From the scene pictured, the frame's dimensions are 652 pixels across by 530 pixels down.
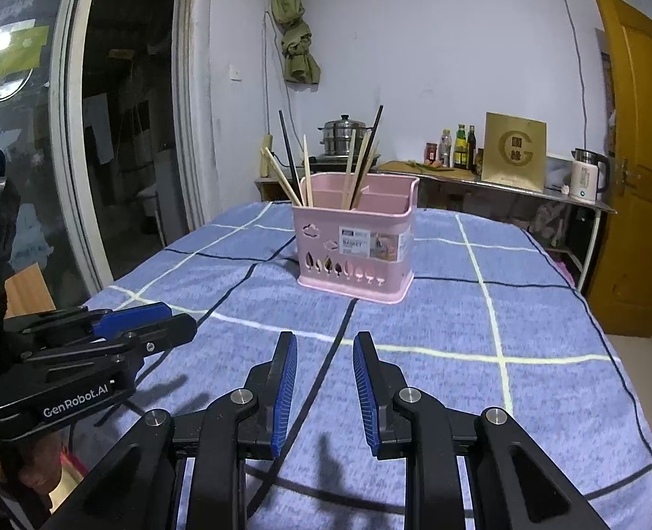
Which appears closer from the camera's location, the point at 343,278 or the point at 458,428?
the point at 458,428

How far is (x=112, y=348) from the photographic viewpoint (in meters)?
0.103

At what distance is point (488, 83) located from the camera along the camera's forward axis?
46.43 inches

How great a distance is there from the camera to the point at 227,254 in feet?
1.622

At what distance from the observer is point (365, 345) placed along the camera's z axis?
10.9cm

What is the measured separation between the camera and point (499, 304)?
12.22 inches

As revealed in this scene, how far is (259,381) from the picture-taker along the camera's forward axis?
89mm

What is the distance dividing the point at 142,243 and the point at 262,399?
308.3 cm

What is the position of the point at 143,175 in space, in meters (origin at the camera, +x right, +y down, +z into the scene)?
(-2.040, -1.017, 2.640)

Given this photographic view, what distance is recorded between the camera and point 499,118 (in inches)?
36.28

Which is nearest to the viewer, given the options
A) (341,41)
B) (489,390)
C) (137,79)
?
(489,390)

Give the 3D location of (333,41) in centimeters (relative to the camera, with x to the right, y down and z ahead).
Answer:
(5.3, -140.9, 141.2)

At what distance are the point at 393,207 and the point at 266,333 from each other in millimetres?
209

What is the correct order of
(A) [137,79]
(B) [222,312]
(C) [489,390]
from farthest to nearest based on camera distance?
(A) [137,79]
(B) [222,312]
(C) [489,390]

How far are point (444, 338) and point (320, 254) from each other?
0.595ft

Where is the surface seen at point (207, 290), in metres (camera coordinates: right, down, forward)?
(-0.167, 0.036, 0.380)

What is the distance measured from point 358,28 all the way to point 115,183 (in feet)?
9.618

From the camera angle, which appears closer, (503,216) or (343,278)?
(343,278)

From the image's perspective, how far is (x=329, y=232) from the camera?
342 mm

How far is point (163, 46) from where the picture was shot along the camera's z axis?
1492 mm

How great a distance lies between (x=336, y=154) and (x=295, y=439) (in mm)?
1406

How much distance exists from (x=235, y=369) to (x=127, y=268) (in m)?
2.414

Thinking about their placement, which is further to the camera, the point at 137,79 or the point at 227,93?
the point at 137,79
